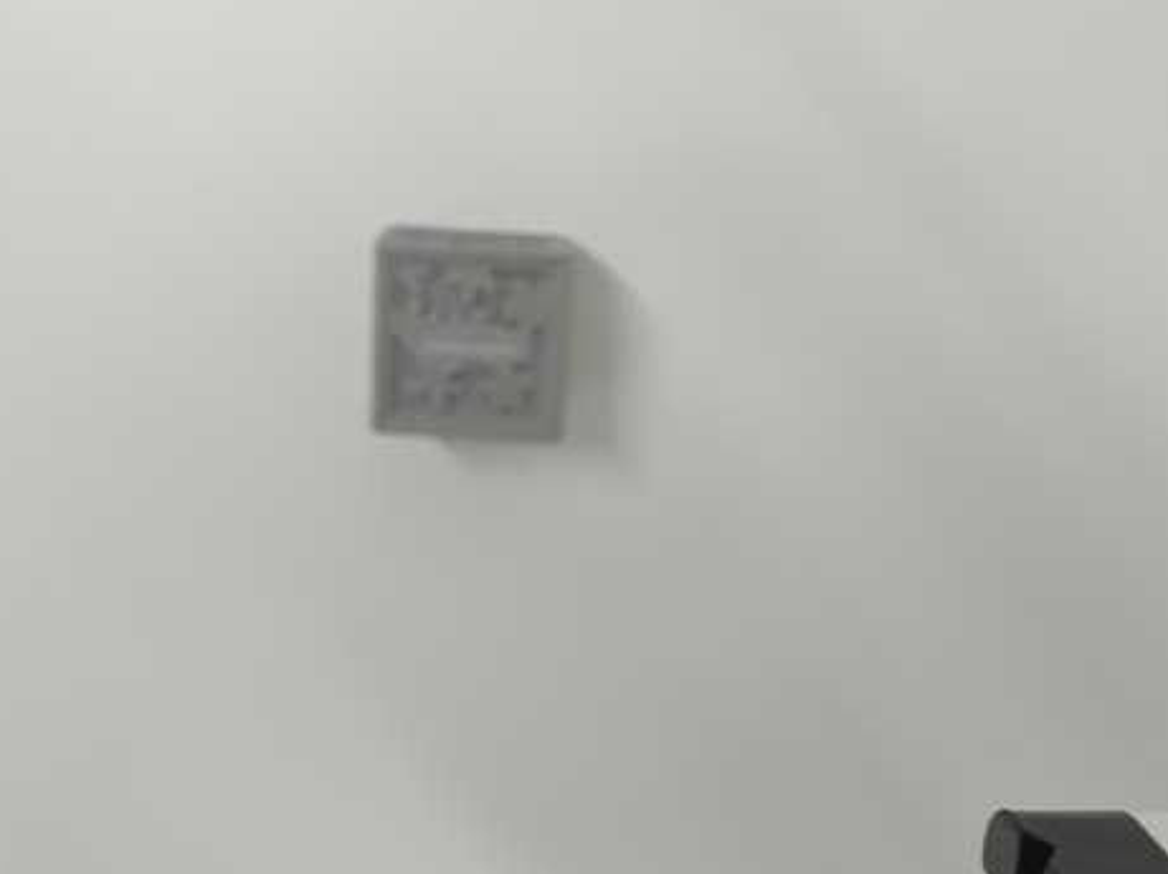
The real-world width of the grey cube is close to 0.052 m.
